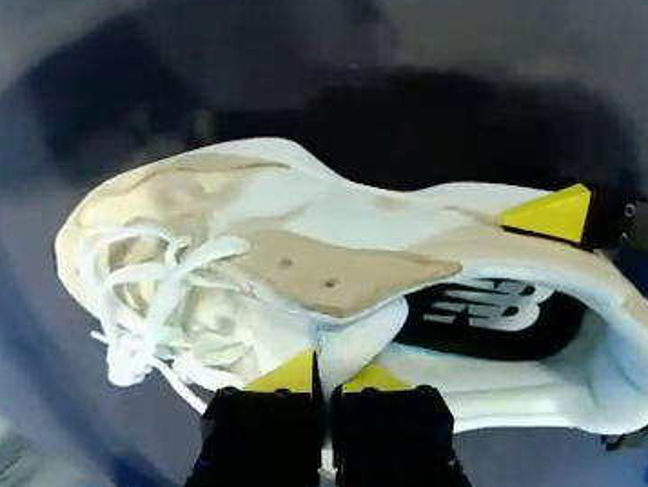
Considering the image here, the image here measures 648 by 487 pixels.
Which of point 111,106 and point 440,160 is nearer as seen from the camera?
point 440,160

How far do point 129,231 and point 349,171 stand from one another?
0.11 meters

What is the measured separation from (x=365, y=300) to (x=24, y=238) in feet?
1.03

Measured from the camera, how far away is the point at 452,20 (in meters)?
0.16

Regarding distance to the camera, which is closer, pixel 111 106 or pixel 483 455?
pixel 111 106

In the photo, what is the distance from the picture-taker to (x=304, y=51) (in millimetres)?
182

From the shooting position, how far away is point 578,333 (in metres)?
0.15

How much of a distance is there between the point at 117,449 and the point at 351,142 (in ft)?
1.19

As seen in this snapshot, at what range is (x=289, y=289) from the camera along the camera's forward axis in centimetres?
9.8

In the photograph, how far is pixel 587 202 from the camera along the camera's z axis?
0.392ft

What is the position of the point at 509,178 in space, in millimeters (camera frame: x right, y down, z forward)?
(97, -32, 182)

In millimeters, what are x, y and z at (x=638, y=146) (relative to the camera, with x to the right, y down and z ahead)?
(181, -50, 160)

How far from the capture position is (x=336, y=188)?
13.4 cm

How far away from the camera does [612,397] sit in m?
0.10

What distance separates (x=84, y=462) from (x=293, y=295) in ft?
1.46

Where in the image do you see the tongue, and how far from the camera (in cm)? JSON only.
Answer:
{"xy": [333, 273], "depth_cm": 10.1}

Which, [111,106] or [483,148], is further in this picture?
[111,106]

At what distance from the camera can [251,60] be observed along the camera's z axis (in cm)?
18.8
